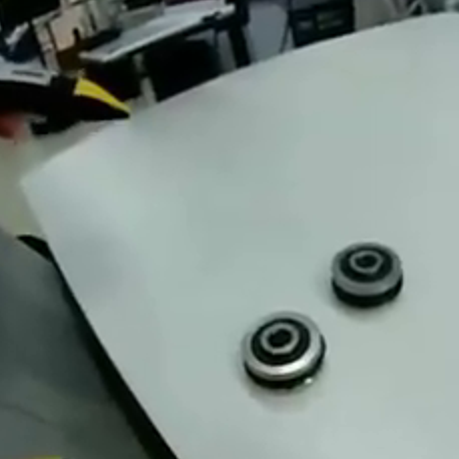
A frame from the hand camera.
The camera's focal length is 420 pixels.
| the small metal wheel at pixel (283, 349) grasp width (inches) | 1.6 |
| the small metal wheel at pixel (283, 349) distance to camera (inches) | 8.2 |
